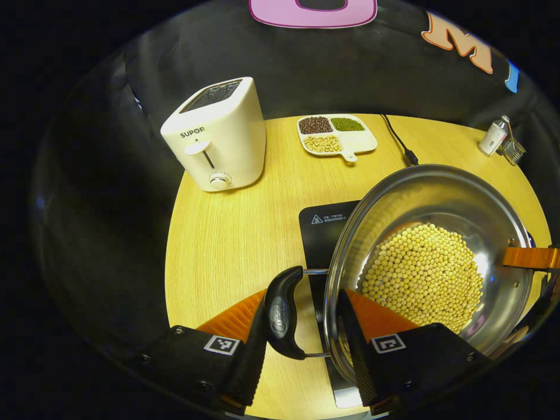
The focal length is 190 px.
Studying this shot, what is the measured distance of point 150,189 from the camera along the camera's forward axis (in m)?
0.424

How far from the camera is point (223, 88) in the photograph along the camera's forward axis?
10.84 inches

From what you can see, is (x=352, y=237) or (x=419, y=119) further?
(x=419, y=119)

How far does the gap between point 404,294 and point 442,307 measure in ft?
0.208

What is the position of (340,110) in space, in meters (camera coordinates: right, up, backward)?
(0.150, 0.301, -0.409)

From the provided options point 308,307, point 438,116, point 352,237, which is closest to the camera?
point 352,237

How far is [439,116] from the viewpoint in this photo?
34.7 centimetres

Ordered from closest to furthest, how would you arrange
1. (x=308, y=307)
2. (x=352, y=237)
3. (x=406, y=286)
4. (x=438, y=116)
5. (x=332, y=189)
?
(x=352, y=237) < (x=406, y=286) < (x=308, y=307) < (x=332, y=189) < (x=438, y=116)

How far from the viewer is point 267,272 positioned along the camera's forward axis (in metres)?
0.232

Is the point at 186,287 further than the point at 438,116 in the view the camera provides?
No

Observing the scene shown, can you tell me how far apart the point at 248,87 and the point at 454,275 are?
43.4cm

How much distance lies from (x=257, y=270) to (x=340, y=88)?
0.473m

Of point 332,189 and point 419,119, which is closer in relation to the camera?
point 332,189

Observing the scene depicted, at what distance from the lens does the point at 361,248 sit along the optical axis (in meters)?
0.170

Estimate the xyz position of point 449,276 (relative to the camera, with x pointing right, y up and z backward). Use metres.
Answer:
(0.208, -0.096, -0.146)

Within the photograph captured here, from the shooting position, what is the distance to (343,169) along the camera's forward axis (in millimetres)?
310

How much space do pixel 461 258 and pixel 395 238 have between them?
0.378 ft

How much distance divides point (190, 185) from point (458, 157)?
0.639 metres

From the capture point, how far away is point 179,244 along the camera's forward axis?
10.78 inches

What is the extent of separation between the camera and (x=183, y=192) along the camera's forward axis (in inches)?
13.22

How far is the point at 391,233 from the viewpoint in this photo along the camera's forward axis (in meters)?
0.181

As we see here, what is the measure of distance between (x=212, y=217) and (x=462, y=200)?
36.7 centimetres

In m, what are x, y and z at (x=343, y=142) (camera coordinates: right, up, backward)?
(0.124, 0.155, -0.335)
